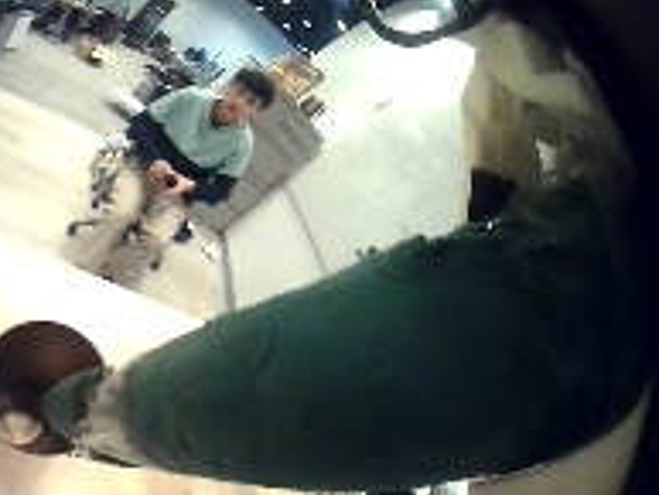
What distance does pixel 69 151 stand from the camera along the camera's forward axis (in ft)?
4.19

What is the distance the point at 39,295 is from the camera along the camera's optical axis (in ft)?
0.78

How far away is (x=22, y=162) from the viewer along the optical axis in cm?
82.4

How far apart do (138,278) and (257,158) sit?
1415 mm

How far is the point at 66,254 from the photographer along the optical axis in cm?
86.5

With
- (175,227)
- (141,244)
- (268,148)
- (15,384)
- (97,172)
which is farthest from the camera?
(268,148)

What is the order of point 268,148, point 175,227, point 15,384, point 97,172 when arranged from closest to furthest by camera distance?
point 15,384 < point 175,227 < point 97,172 < point 268,148

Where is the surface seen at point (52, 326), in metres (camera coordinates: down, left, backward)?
(0.049, 0.191, -0.101)

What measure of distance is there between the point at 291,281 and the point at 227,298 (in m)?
0.62

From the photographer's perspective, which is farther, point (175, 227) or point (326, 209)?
point (326, 209)

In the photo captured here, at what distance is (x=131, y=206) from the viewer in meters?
0.84

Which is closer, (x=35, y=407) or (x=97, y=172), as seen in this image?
(x=35, y=407)

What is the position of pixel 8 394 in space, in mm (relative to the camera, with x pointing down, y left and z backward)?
(155, 336, -89)

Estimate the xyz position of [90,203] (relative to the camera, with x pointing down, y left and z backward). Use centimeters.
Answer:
(-41.4, 149.9, -121.5)

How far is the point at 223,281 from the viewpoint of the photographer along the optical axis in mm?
2100

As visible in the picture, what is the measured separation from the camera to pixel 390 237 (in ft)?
5.35

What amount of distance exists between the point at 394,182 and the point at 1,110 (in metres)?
2.94

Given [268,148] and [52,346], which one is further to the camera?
[268,148]

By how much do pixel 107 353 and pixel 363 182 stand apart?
1853 millimetres

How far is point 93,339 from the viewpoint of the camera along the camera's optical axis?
30.4 cm

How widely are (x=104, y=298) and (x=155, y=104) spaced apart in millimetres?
1005

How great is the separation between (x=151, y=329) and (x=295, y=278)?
135.6cm

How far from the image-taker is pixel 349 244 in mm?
1733
